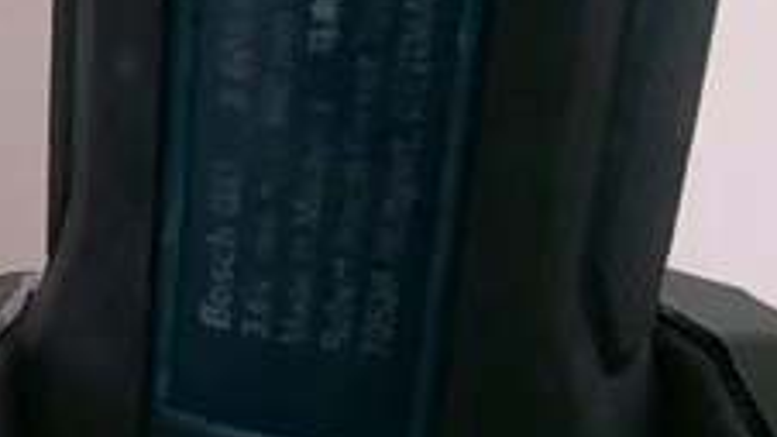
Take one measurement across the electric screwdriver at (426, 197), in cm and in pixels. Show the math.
Real span ≈ 3.3 cm
Edges: (53, 178), (671, 211)
Apparent span = √((671 - 53)² + (211 - 178)²) = 619 px
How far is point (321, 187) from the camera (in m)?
0.065
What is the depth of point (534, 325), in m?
0.068
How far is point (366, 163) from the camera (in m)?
0.064
